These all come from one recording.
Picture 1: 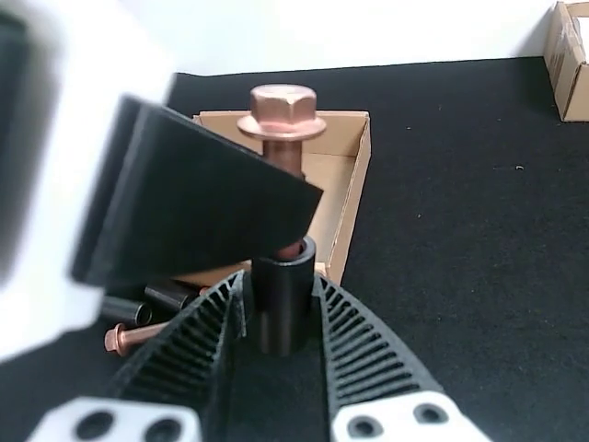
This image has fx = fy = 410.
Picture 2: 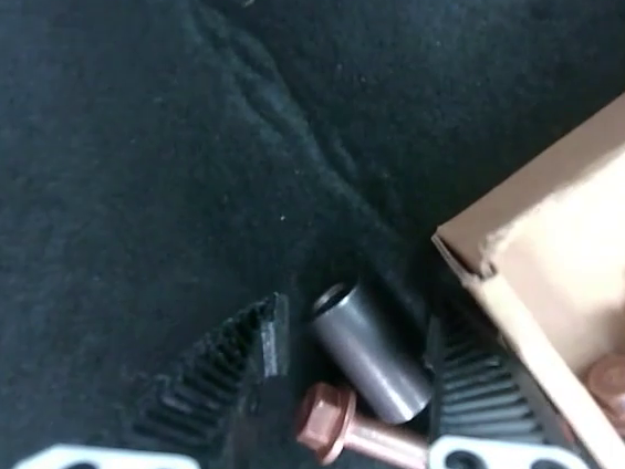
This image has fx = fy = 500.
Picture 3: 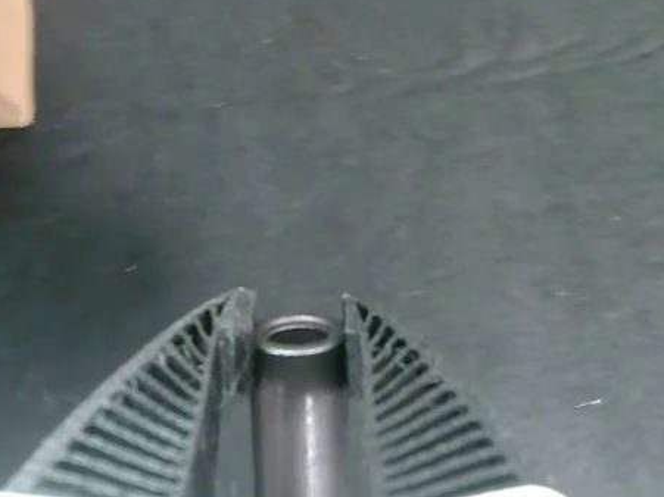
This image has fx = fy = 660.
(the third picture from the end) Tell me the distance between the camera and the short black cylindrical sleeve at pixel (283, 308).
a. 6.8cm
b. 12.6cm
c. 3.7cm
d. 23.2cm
b. 12.6cm

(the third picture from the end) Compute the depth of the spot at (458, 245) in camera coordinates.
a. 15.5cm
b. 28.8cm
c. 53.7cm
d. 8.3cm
b. 28.8cm

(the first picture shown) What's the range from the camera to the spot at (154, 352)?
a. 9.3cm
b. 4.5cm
a. 9.3cm

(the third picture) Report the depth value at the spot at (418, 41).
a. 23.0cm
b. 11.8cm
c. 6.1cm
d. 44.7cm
a. 23.0cm

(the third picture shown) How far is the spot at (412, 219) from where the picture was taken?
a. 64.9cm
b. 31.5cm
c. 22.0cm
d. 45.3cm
c. 22.0cm

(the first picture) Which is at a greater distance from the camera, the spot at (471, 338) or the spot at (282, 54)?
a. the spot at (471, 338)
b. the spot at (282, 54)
b. the spot at (282, 54)

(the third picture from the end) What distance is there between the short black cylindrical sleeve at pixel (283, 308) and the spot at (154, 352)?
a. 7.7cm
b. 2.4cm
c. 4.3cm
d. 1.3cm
c. 4.3cm

